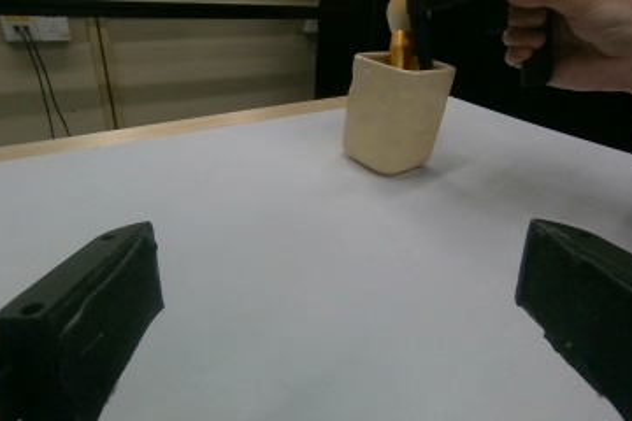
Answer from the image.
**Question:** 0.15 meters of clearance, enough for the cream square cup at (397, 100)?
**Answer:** Yes.

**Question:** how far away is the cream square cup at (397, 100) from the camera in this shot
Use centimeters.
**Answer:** Roughly 35.5 centimeters from the viewpoint.

